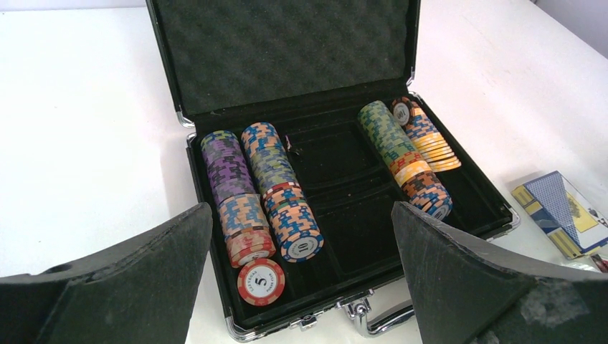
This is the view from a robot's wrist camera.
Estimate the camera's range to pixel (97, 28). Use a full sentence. From the lens, pixel (97, 28) is about 45.8 centimetres away.
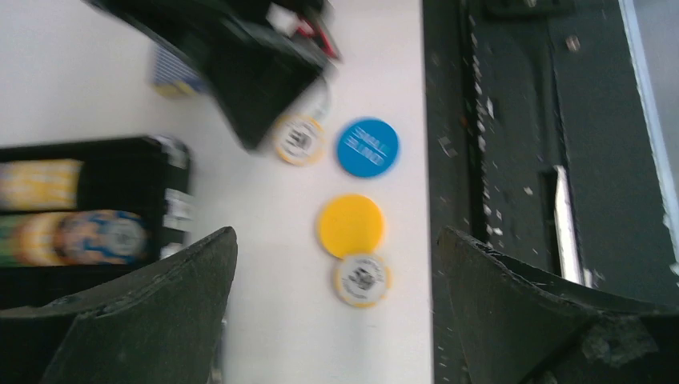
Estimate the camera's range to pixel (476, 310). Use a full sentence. From the lens, pixel (476, 310) is about 10.8 centimetres away.
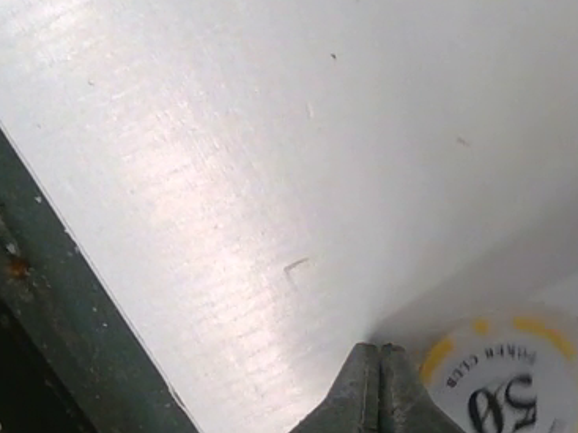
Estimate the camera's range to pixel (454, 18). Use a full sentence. From the lens, pixel (454, 18) is about 12.8 centimetres away.
